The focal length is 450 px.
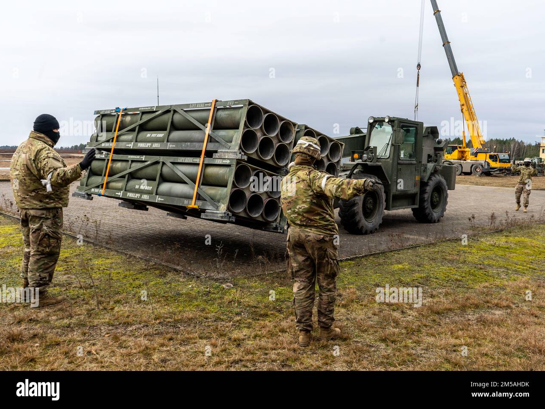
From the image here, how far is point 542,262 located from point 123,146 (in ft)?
27.7

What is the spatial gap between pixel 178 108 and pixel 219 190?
6.43 ft

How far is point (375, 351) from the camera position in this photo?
4.55 meters

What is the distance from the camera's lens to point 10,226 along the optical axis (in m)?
11.1

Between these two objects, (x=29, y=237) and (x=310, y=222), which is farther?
(x=29, y=237)

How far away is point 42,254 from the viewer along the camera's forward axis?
224 inches

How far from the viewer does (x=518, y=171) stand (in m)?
40.8

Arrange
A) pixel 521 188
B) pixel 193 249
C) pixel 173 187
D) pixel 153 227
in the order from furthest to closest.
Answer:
pixel 521 188, pixel 153 227, pixel 193 249, pixel 173 187

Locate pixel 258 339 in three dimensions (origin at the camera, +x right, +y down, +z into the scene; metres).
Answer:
(-0.15, 1.43, 4.77)

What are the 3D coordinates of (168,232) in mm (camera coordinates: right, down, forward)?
(-2548, 673, 10907)

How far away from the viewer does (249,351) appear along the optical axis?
4442 mm

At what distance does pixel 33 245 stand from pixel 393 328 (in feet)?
14.9

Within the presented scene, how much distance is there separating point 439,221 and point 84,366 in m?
11.8

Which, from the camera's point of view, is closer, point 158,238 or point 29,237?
point 29,237

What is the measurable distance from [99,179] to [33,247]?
12.1 ft

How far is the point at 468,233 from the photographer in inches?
451

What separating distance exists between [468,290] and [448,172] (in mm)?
8577

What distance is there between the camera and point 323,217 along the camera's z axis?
4676 mm

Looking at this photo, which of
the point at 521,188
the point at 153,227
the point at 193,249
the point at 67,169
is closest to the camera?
the point at 67,169

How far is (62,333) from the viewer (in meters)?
4.86

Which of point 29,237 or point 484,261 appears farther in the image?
point 484,261

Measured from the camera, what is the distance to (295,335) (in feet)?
15.9
